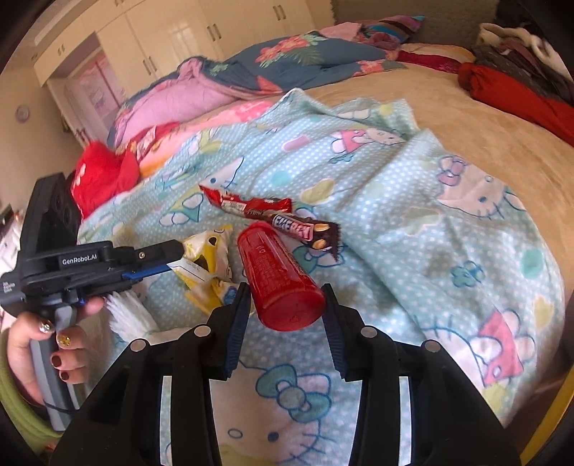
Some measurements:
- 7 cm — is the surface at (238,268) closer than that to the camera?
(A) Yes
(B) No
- (B)
